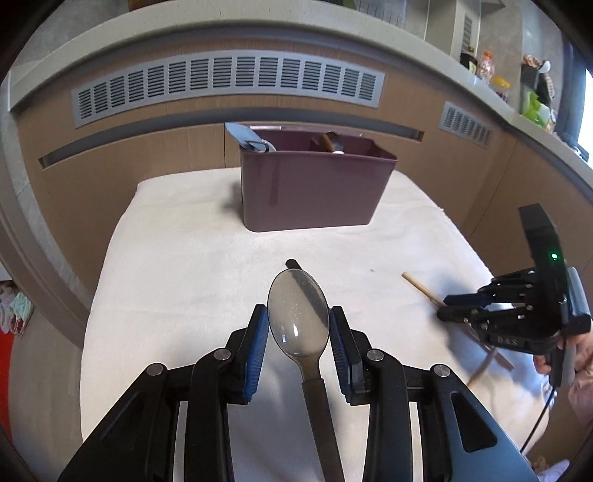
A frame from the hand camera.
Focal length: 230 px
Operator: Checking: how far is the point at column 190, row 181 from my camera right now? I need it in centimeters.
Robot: Around 34.3 centimeters.
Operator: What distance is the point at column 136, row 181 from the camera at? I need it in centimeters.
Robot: Around 34.5 centimeters.
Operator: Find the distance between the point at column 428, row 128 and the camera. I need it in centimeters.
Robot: Around 41.9 centimeters.
